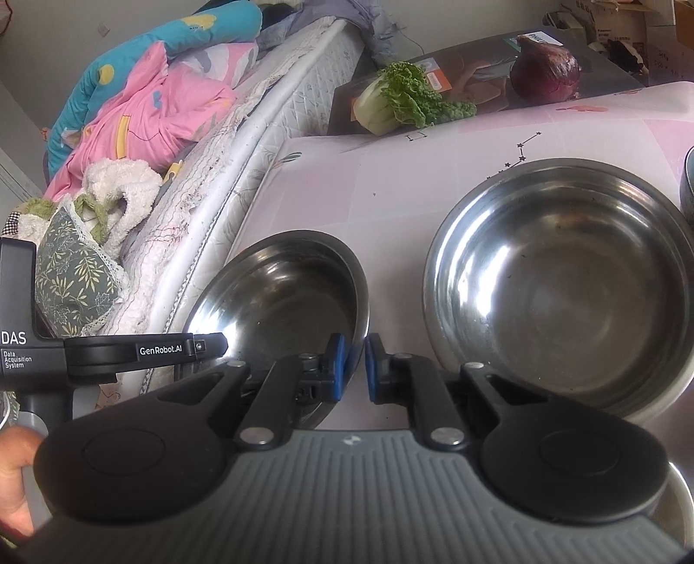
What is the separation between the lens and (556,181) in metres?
0.172

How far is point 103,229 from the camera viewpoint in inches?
17.06

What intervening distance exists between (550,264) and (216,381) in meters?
0.195

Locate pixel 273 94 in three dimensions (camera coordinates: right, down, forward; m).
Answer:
(-0.170, -0.371, 0.622)

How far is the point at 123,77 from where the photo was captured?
0.578m

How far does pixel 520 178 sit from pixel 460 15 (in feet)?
5.111

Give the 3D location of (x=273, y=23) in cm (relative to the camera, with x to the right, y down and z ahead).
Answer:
(-33.2, -102.1, 106.0)

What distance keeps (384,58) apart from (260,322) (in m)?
1.508

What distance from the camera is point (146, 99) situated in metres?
0.529

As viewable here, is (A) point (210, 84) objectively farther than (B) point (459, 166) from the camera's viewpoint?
Yes

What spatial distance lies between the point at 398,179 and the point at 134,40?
0.875 m

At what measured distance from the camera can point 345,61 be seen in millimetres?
1035

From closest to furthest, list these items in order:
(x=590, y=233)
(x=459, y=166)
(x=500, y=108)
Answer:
1. (x=590, y=233)
2. (x=459, y=166)
3. (x=500, y=108)

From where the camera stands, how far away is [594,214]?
163mm

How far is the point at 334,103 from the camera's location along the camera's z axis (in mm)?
606

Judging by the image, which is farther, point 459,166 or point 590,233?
point 459,166

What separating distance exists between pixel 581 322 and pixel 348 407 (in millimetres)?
155

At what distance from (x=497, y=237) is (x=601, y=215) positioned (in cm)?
7.5

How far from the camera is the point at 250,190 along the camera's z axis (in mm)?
551

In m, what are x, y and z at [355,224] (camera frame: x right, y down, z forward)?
(0.003, -0.036, 0.288)

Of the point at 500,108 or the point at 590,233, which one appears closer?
the point at 590,233

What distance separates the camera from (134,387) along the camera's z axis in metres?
0.301

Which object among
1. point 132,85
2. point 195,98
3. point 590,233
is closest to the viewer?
point 590,233
